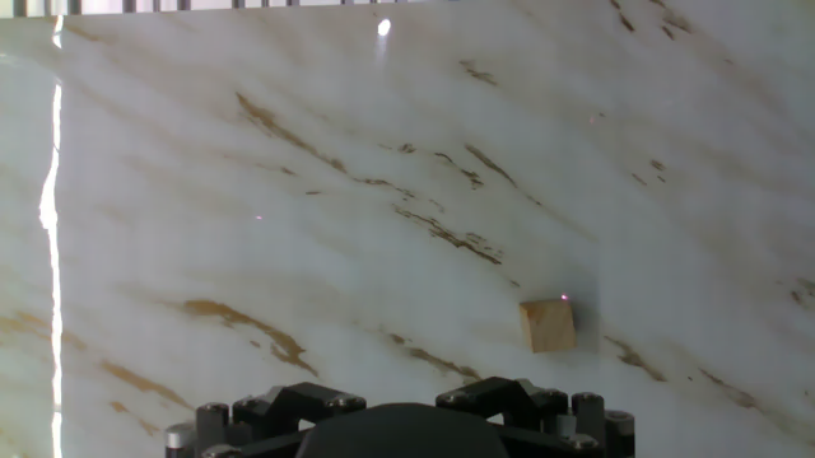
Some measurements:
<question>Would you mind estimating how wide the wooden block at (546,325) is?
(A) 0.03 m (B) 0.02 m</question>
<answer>(A) 0.03 m</answer>
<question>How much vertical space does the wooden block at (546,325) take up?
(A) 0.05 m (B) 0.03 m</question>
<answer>(B) 0.03 m</answer>
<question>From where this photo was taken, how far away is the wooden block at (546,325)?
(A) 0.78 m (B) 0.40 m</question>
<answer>(B) 0.40 m</answer>
